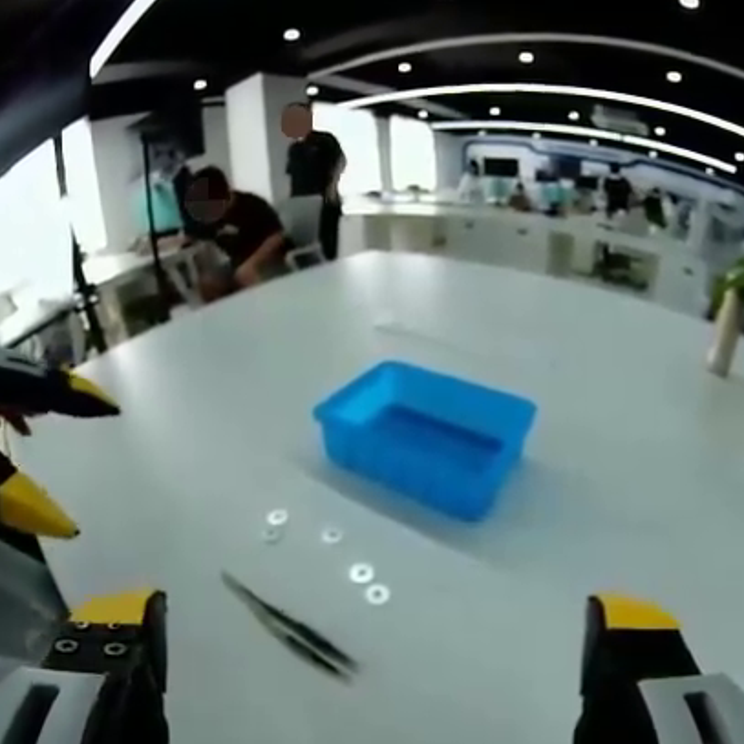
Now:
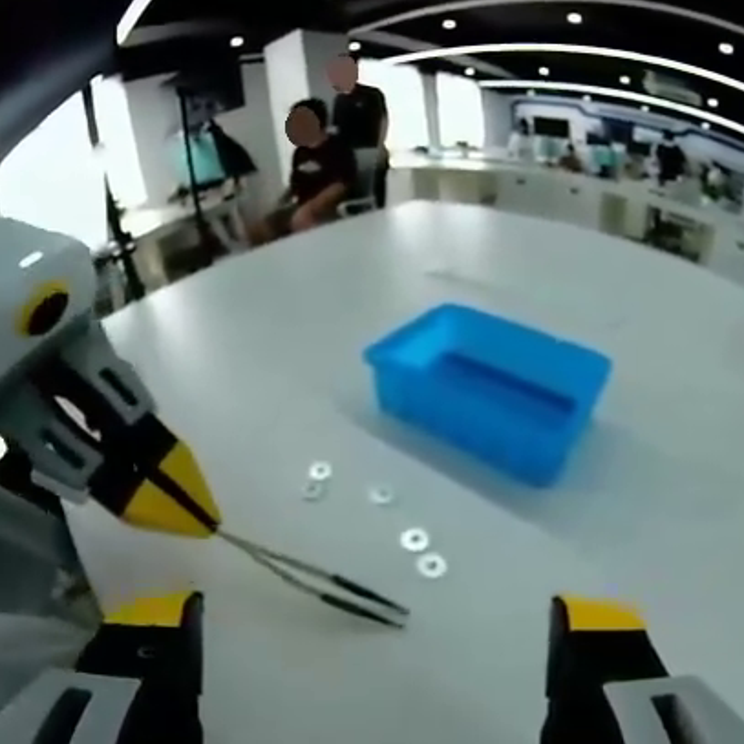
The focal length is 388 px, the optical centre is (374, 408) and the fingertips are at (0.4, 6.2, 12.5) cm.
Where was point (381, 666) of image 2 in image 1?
[336, 686]
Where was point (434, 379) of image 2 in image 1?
[375, 432]
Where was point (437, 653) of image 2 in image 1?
[387, 678]
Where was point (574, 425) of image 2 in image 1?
[503, 464]
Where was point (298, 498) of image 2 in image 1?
[259, 541]
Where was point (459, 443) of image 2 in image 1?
[399, 488]
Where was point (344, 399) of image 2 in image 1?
[296, 451]
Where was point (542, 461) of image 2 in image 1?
[473, 499]
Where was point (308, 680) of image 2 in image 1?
[272, 701]
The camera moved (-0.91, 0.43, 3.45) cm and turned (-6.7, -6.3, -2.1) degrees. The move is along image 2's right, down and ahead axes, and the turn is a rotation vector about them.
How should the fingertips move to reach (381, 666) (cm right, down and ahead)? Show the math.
Match in image 1: (336, 686)
Lens distortion: too large to triangulate
Estimated depth ~ 17.1 cm
Right of the camera ~ 0.4 cm
Down from the camera ~ 13.5 cm
Offset = (right, down, depth) - fingertips = (0.4, 13.5, 17.1) - (0.4, 6.2, 12.5) = (0.0, 7.3, 4.6) cm
Between the fingers? no
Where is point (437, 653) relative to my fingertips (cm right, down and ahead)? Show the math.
Match in image 1: (387, 678)
Lens distortion: too large to triangulate
Estimated depth ~ 17.3 cm
Right of the camera ~ 3.3 cm
Down from the camera ~ 12.9 cm
Offset = (right, down, depth) - fingertips = (3.3, 12.9, 17.3) - (0.4, 6.2, 12.5) = (2.9, 6.7, 4.8) cm
Between the fingers? no
